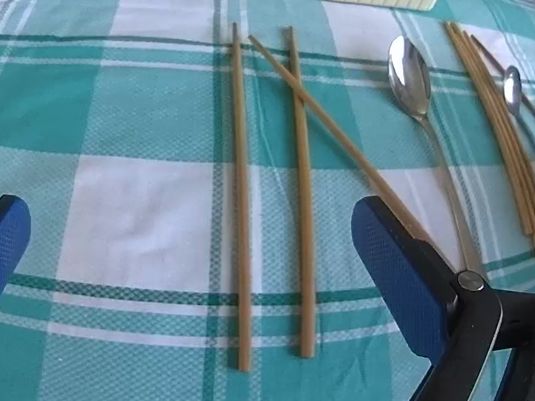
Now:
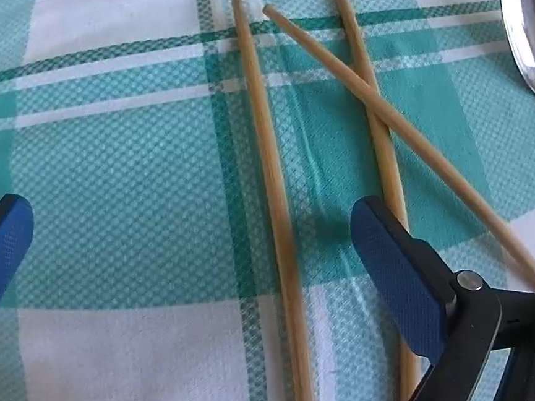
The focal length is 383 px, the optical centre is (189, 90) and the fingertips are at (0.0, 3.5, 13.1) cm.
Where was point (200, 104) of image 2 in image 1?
[207, 73]
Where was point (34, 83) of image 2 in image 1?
[115, 45]
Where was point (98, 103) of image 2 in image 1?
[152, 62]
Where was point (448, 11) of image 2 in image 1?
[356, 61]
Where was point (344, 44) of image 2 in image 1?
[288, 64]
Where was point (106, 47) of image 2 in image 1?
[159, 38]
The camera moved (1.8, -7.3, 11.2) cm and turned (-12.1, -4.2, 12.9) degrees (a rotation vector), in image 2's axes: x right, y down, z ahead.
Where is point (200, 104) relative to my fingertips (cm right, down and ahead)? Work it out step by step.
Same point in image 1: (207, 73)
Lens distortion: small
Corrected for the turn = (207, 73) rotated by (12.1, 4.2, -12.9) degrees = (222, -17)
Disparity in y = -17 - 104 = -121 px
Pixels from centre = -17 - 90 = -107 px
Depth = (focal length * move down - pixels from centre * move ahead) / disparity = (383 * (-7.3) - (-107) * 11.2) / (-121) = (-2795.9 - (-1198.4)) / (-121) = -1597.5 / (-121) = 13.2 cm
Right of the camera = (x - centre x) * depth / focal length = (200 - 189) * 13.2 / 383 = 0.4 cm
Down from the camera = (y - centre y) * depth / focal length = (104 - 90) * 13.2 / 383 = 0.5 cm
From the fingertips = (right, down, depth) - fingertips = (0.4, 0.5, 13.2) - (0.0, 3.5, 13.1) = (0.4, -3.0, 0.1) cm
Would the fingertips close on that exact spot? no
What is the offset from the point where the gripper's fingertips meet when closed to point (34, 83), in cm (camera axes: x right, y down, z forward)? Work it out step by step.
Same point in image 1: (115, 45)
Lens distortion: small
Corrected for the turn = (115, 45) rotated by (12.1, 4.2, -12.9) degrees = (123, -23)
Disparity in y = -23 - 83 = -106 px
Pixels from centre = -23 - 90 = -113 px
Depth = (focal length * move down - pixels from centre * move ahead) / disparity = (383 * (-7.3) - (-113) * 11.2) / (-106) = (-2795.9 - (-1265.6)) / (-106) = -1530.3 / (-106) = 14.4 cm
Right of the camera ~ -6.2 cm
Down from the camera ~ -0.3 cm
From the fingertips = (right, down, depth) - fingertips = (-6.2, -0.3, 14.4) - (0.0, 3.5, 13.1) = (-6.2, -3.8, 1.3) cm
Would the fingertips close on that exact spot? no
